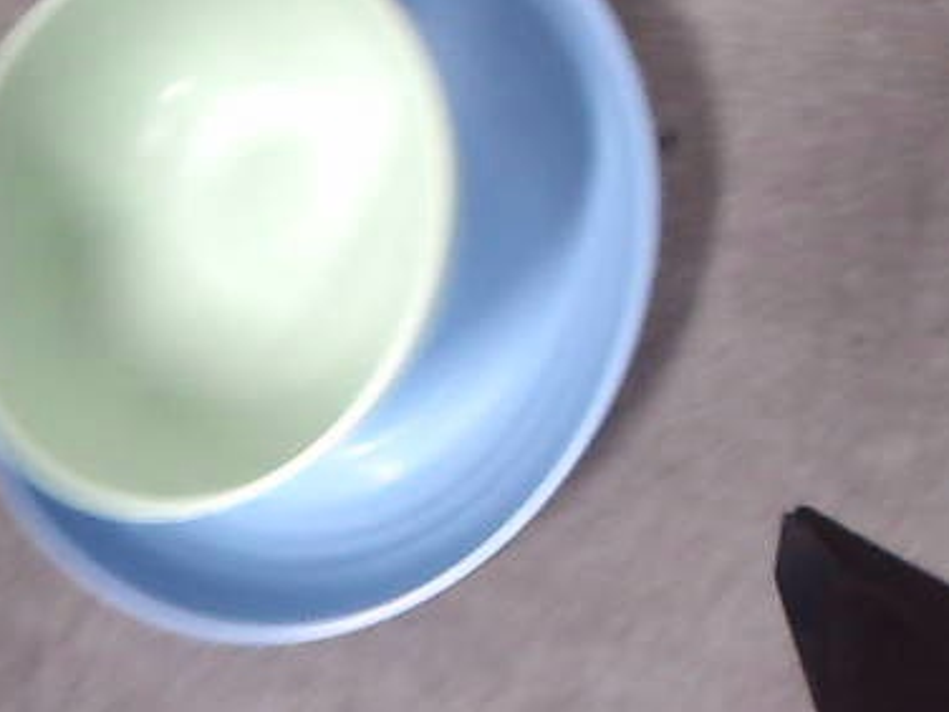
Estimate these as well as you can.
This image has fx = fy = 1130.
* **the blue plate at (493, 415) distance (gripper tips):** 16 cm
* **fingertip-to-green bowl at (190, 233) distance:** 21 cm
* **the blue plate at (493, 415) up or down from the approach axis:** down
